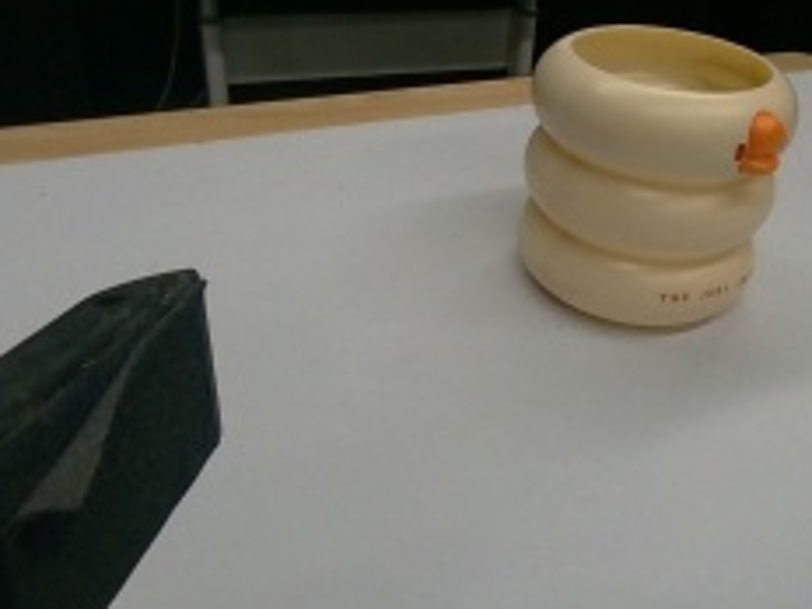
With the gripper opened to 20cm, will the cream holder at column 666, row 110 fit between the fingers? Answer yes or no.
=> yes
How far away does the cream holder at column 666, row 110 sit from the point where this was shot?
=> Relative to the camera, the cream holder at column 666, row 110 sits at a depth of 26cm.
